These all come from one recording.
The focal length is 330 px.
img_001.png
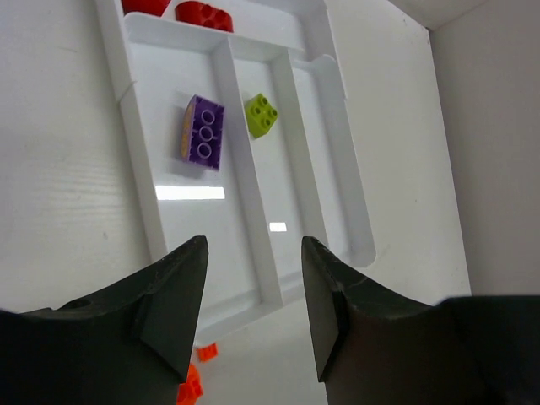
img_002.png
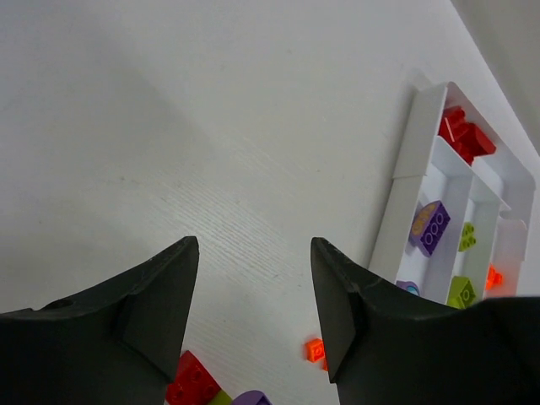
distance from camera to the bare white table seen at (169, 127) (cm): 24.8
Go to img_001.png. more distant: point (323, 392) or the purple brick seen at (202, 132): purple brick seen at (202, 132)
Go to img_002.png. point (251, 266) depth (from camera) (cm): 28.0
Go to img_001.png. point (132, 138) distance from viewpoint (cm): 26.0
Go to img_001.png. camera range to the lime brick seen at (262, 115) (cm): 34.2
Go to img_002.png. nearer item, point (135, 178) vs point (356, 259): point (135, 178)
